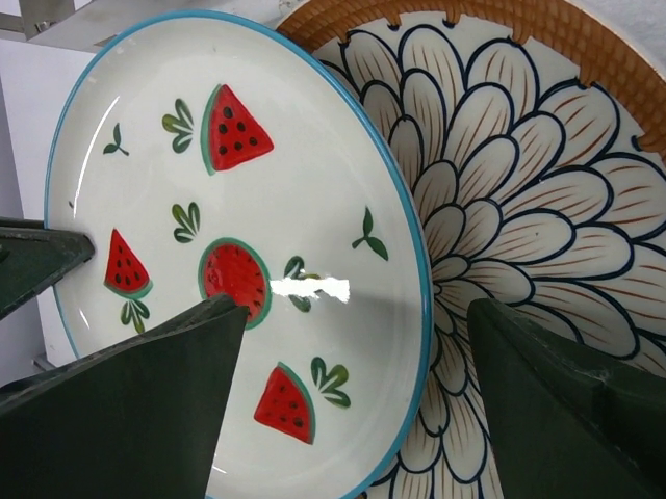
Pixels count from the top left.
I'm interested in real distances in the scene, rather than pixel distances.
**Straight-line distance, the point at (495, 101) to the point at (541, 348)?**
7.8 cm

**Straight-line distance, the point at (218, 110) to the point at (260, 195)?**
3.8 cm

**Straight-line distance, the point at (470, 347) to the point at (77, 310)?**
21.2 cm

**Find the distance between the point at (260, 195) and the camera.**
17.9 cm

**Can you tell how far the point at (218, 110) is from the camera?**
18.0 cm

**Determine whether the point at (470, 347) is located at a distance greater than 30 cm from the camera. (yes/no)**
no

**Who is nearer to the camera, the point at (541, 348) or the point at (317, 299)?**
the point at (541, 348)

